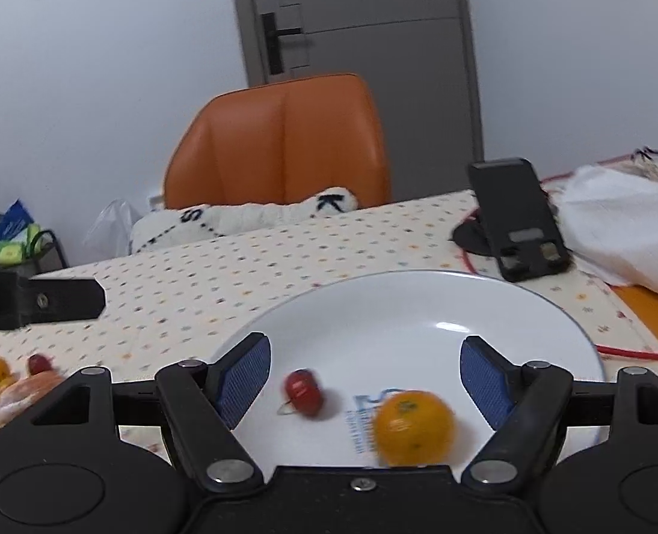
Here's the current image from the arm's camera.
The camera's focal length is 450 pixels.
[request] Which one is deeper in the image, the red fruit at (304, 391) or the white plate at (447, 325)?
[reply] The farther one is the white plate.
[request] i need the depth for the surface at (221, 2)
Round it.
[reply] 144 centimetres, roughly.
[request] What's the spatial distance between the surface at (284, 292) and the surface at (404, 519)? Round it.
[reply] ~34 centimetres
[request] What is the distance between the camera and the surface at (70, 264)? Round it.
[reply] Maybe 182 centimetres.
